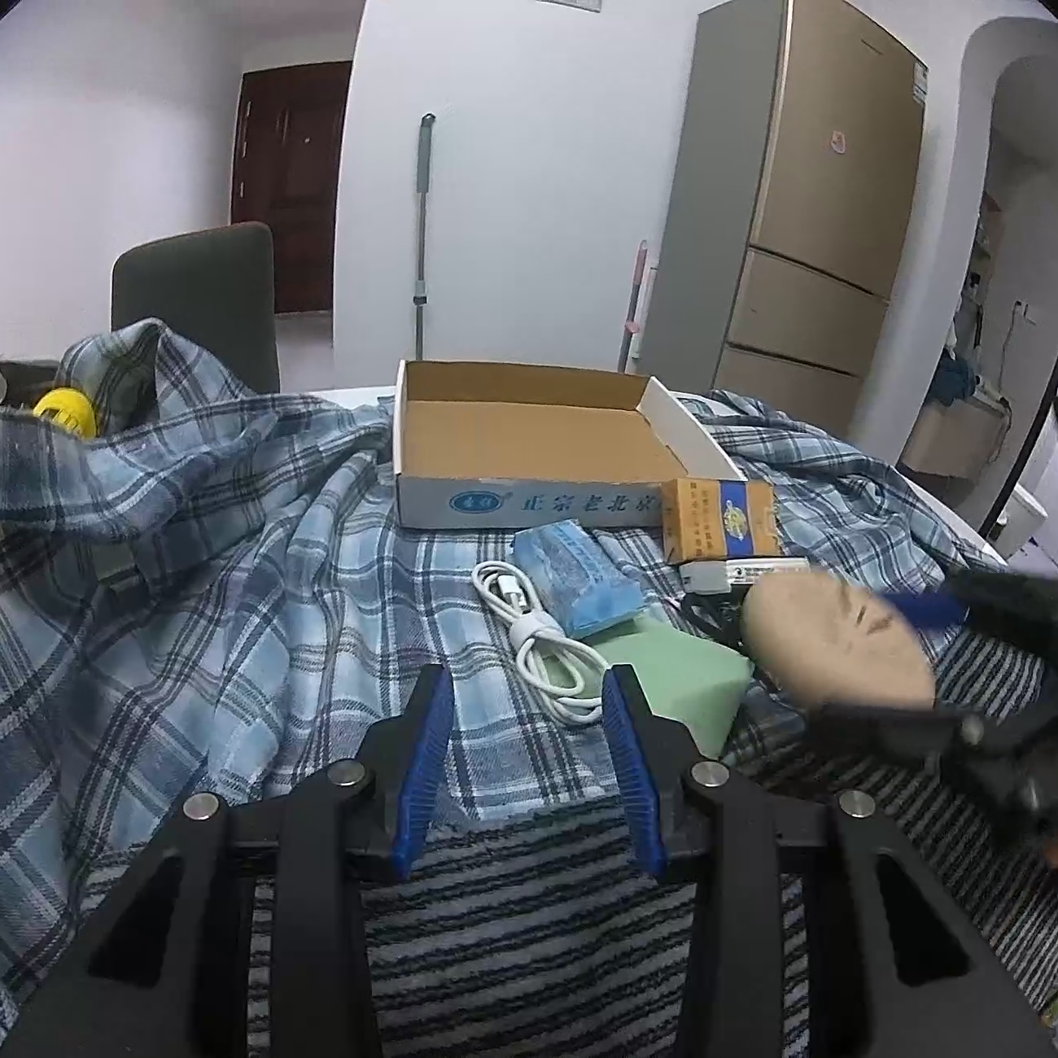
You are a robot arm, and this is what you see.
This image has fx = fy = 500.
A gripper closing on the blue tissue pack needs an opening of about four centimetres.
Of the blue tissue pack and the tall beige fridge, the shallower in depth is the blue tissue pack.
